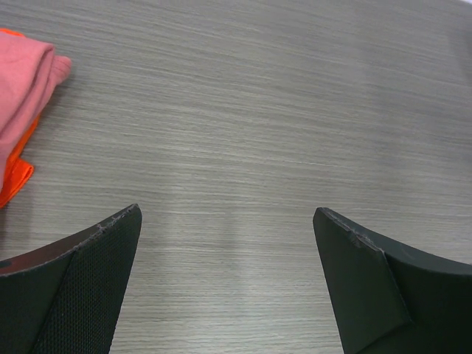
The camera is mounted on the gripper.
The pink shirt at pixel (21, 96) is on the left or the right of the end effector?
left

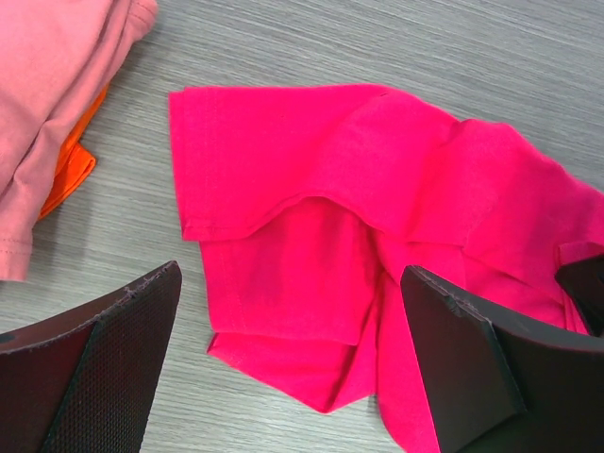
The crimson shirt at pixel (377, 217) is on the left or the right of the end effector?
right

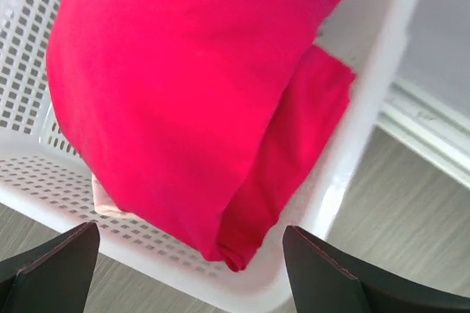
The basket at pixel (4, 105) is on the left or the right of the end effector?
left

